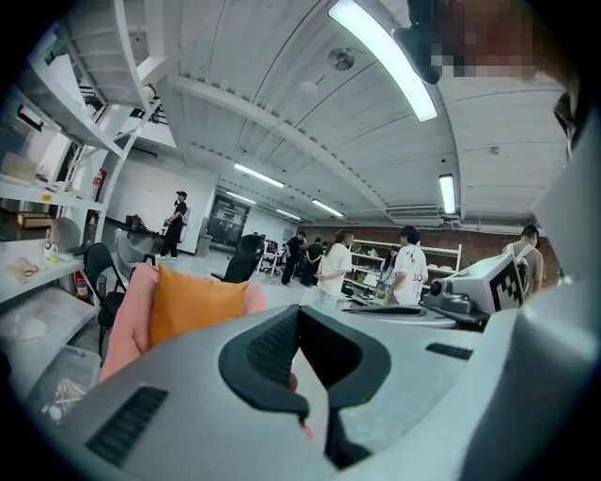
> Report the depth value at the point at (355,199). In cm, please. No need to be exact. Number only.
389
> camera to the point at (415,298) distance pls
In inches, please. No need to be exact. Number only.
43
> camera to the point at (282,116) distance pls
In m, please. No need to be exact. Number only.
1.69
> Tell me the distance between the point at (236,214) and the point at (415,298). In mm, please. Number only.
5209
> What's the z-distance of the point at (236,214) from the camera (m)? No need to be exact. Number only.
4.78
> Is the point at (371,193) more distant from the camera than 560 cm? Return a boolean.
False
